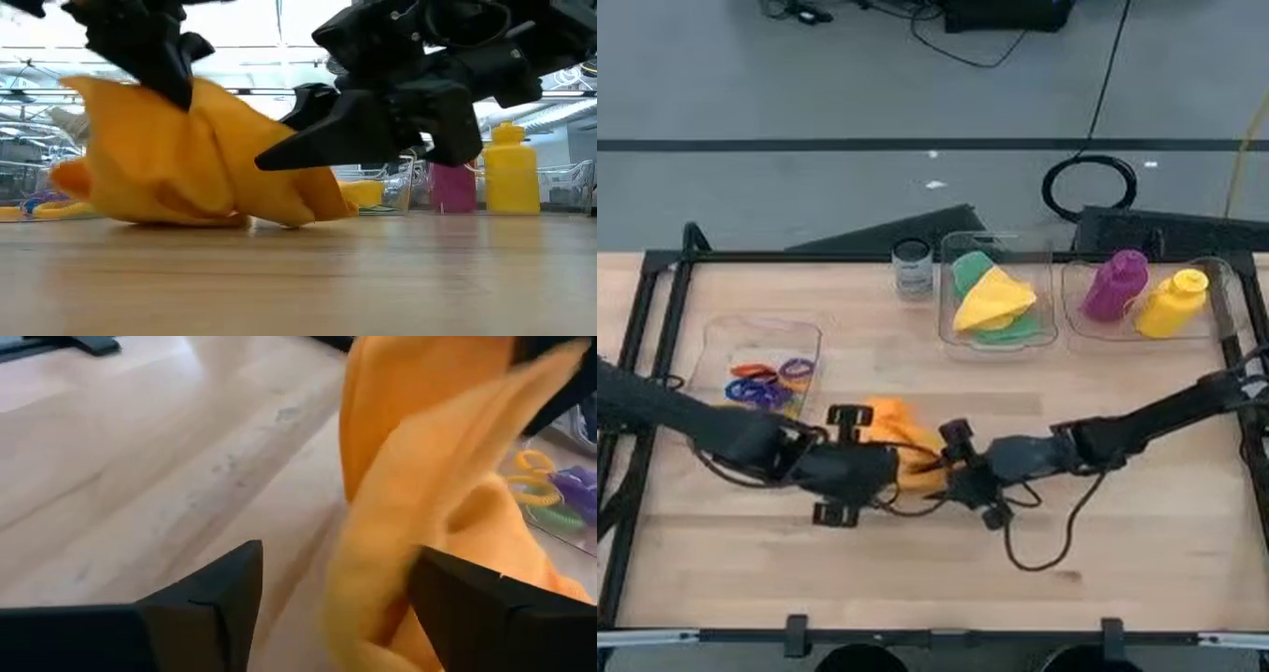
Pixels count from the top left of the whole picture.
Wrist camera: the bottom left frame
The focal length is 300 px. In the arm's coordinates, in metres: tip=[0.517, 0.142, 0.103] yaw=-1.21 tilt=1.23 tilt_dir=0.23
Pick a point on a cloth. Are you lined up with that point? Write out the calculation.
Cloth: at (374, 560)
Going straight down, the gripper lands at: (328, 555)
Gap right in the image ≈ 0.008 m
Gap up in the image ≈ -0.012 m
Image right, in the arm's axes = (cos(yaw), sin(yaw)) = (cos(-1.21), sin(-1.21)) = (0.353, -0.936)
Image up, in the arm's axes = (-sin(yaw), cos(yaw)) = (0.936, 0.353)
Move = gap right × image right + gap up × image up = 0.008 × (0.353, -0.936) + (-0.012) × (0.936, 0.353) = (-0.008, -0.012) m
Goal = tip + move = (0.517, 0.142) + (-0.008, -0.012) = (0.509, 0.130) m
Distance to move = √((-0.008)² + (-0.012)²) = 0.014 m
Lined up (within 0.02 m)? 0.014 < 0.02, so yes
